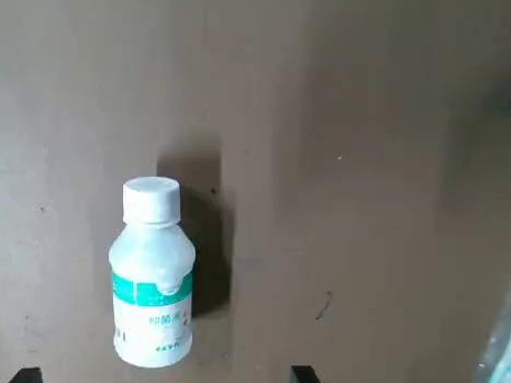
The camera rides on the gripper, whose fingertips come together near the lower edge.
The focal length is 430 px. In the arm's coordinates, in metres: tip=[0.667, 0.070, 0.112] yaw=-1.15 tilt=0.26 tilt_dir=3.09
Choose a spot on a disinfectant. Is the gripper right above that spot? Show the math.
Disinfectant: pixel (151, 280)
Spot straight below the gripper: (196, 272)
Error right in the image ~ -0.022 m
Error up in the image ~ 0.003 m
Image right, in the arm's axes = (cos(yaw), sin(yaw)) = (cos(-1.15), sin(-1.15)) = (0.408, -0.913)
Image up, in the arm's axes = (-sin(yaw), cos(yaw)) = (0.913, 0.408)
Move = error right * image right + error up * image up = -0.022 * (0.408, -0.913) + 0.003 * (0.913, 0.408) = (-0.006, 0.021) m
Goal = tip + move = (0.667, 0.070) + (-0.006, 0.021) = (0.661, 0.091) m
Length of the move = sqrt((-0.006)**2 + 0.021**2) = 0.022 m
Lined up (within 0.02 m)? 0.022 >= 0.02, so no
